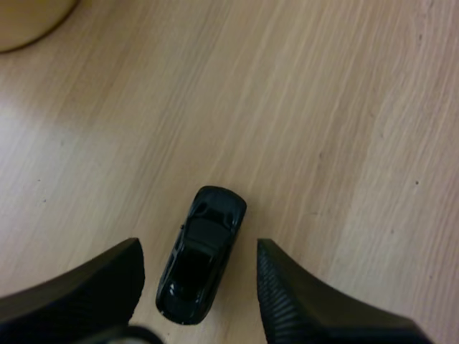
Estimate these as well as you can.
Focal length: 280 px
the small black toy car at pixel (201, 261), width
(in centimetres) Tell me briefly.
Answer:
Around 2.8cm across.
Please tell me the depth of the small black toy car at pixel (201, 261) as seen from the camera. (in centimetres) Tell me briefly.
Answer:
I'd say 13.6cm.
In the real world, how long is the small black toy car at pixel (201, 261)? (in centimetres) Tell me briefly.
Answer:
around 7.0cm
